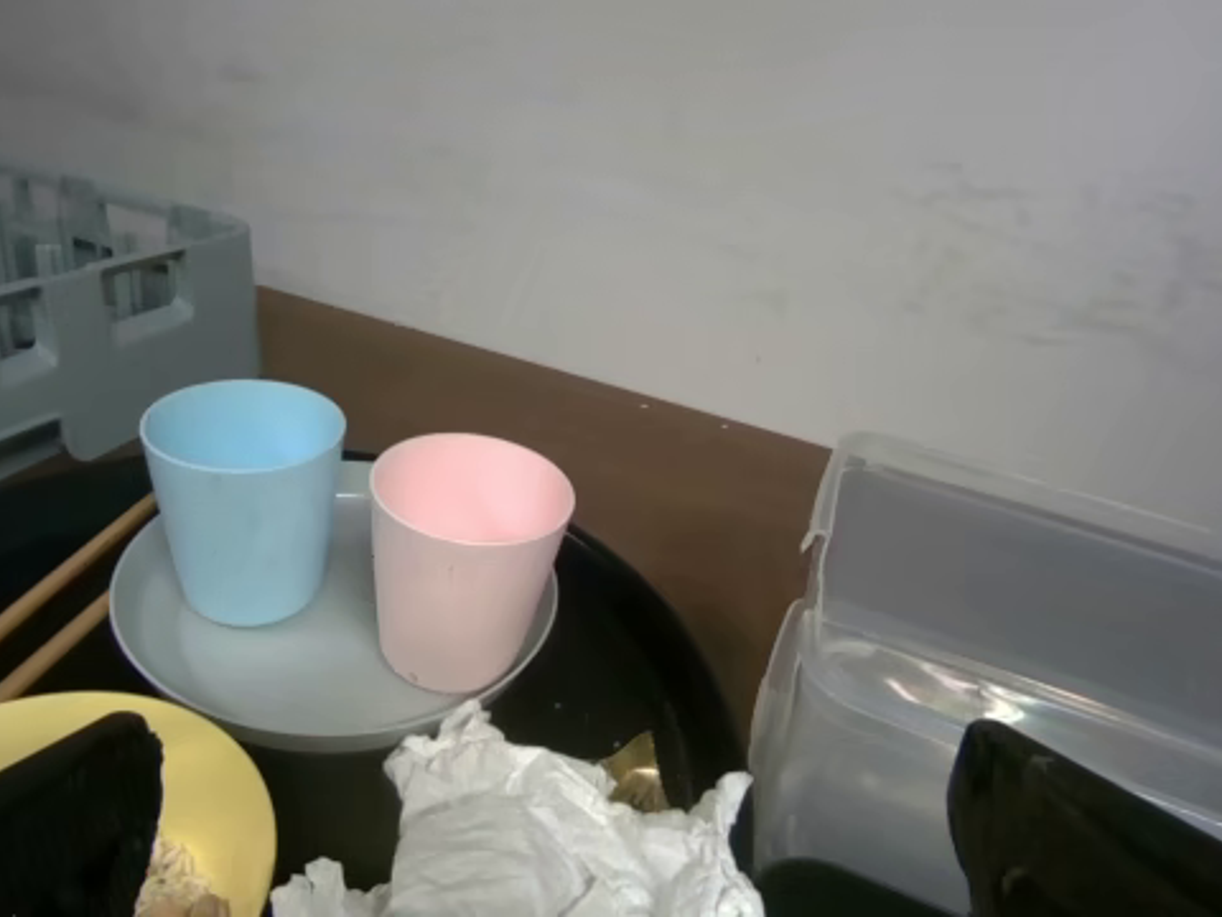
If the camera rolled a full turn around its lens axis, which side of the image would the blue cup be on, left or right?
Left
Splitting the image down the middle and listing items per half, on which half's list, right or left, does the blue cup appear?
Left
